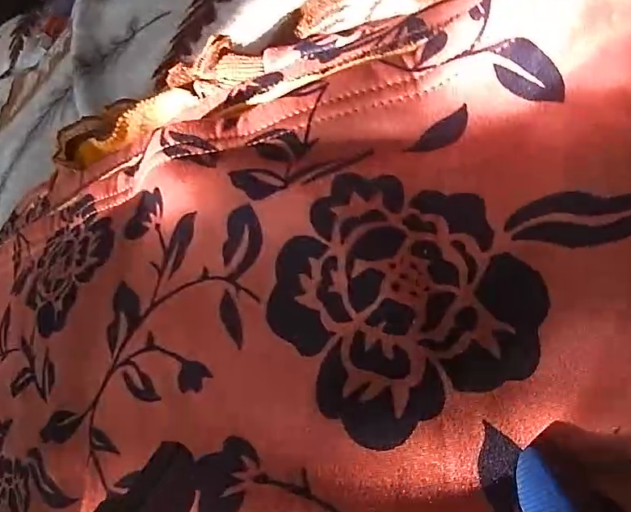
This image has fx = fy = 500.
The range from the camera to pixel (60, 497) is 15.6 cm.
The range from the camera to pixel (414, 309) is 12.4 cm.
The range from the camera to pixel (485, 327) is 11.3 cm.
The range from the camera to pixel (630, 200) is 10.1 cm.
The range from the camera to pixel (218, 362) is 14.9 cm.
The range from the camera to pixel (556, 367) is 10.0 cm.
